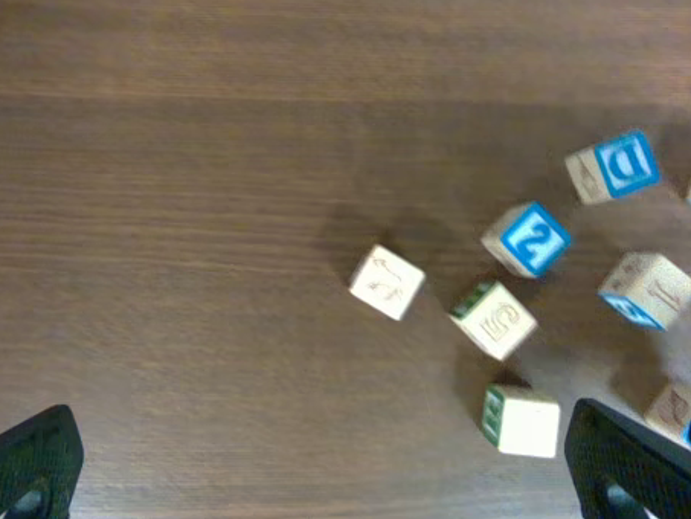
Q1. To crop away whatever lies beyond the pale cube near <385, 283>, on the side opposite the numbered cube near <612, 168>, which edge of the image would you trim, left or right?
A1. Left.

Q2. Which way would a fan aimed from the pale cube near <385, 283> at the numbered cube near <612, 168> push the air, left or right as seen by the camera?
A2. Right.

